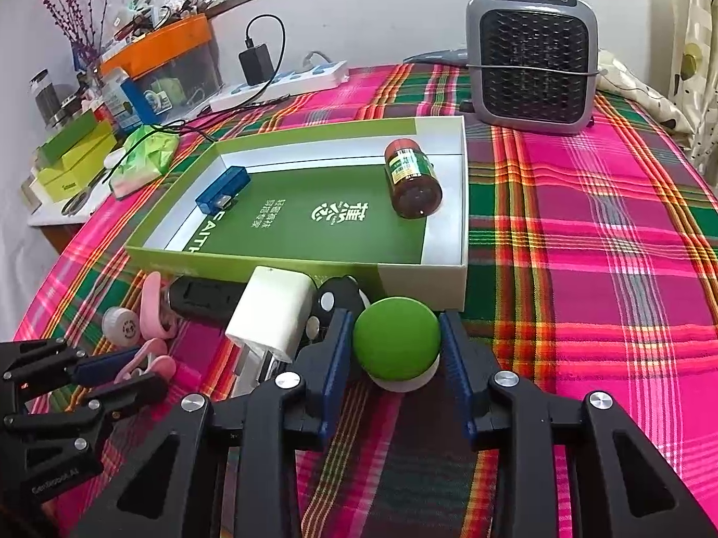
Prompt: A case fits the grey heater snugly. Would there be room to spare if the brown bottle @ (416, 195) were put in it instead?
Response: Yes.

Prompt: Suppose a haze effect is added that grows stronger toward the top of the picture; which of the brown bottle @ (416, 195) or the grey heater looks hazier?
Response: The grey heater.

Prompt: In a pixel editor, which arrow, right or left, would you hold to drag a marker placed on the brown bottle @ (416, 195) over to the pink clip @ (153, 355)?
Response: Left.

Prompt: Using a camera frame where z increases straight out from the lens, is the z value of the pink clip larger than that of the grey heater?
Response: No.

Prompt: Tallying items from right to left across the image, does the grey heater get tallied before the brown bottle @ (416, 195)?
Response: Yes.

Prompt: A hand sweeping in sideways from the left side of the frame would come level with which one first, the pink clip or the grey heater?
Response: The pink clip.

